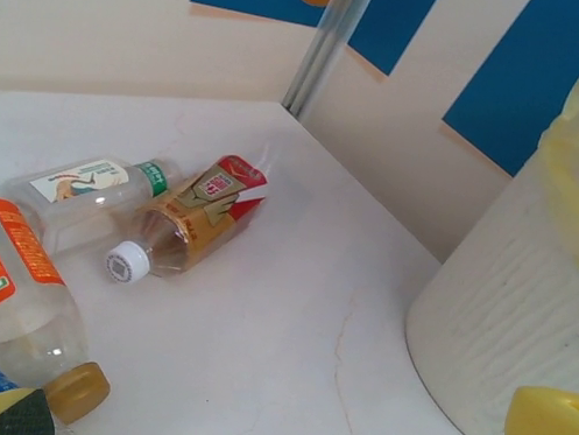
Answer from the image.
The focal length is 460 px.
Pixel (361, 218) lies at a distance from the bin near (502, 311) of about 11.4 inches.
Checking pixel (309, 109) against the bin near (502, 311), the one with less depth is the bin near (502, 311).
The actual distance between pixel (5, 111) and pixel (498, 131) is close to 23.3 inches.
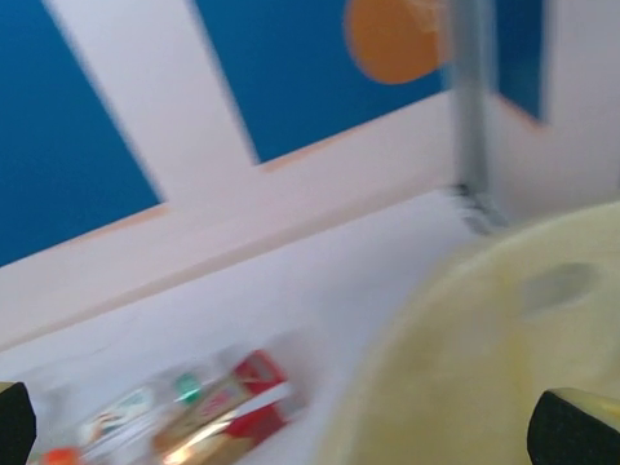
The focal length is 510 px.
Pixel (571, 252) lies at a distance from pixel (293, 109) of about 16.4 inches.
Checking pixel (185, 426) against pixel (217, 109), the one with less depth is pixel (185, 426).
The actual distance between pixel (568, 314) and pixel (185, 426) is close to 13.6 inches.
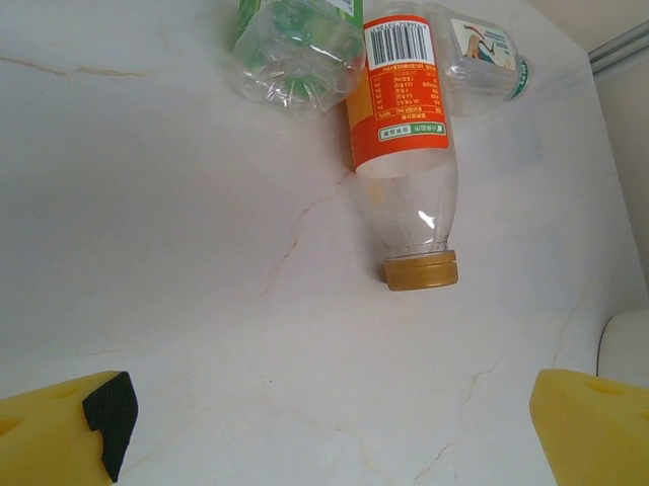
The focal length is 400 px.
The orange-labelled bottle near (405, 152) lies at a distance from pixel (310, 21) of about 3.0 inches.
Checking pixel (440, 154) against pixel (330, 27), the one with less depth is pixel (330, 27).
The actual distance between pixel (367, 53) and pixel (440, 154) is close to 2.7 inches.
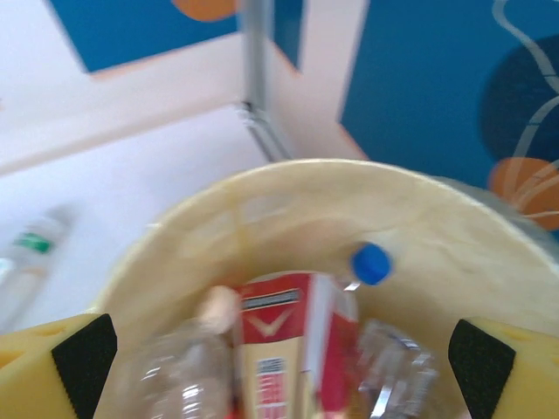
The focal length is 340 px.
The blue cap near (370, 263) lies at a distance from pixel (493, 83) of about 6.2 inches.
Checking the blue cap near (370, 263) against the red-labelled bottle near (284, 349), the one with less depth is the red-labelled bottle.
The actual distance between pixel (516, 162) and pixel (307, 58) is close to 12.6 inches.
